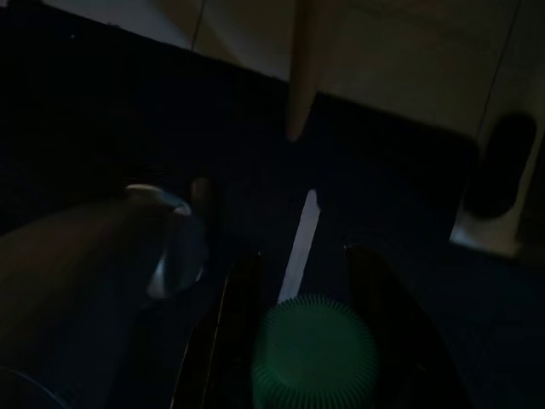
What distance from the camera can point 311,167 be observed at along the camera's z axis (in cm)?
62.4

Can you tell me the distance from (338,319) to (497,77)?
703mm

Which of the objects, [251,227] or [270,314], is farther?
[251,227]

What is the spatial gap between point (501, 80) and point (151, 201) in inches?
25.47

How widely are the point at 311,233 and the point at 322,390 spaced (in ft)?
1.884

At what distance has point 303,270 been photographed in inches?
25.22

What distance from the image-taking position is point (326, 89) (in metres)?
0.607

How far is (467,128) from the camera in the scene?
0.616 m

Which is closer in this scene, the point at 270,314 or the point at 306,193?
the point at 270,314

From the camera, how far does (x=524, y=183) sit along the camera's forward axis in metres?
0.624

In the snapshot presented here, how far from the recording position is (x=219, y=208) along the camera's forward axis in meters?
0.624

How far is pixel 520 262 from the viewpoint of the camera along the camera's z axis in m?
0.643

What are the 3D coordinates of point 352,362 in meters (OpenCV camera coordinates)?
(0.016, 0.032, 0.067)

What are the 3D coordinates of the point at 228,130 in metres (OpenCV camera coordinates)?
(-0.078, -0.122, 0.612)

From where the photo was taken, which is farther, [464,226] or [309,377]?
[464,226]

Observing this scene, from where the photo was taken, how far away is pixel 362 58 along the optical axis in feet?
1.977

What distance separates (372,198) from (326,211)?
0.088m
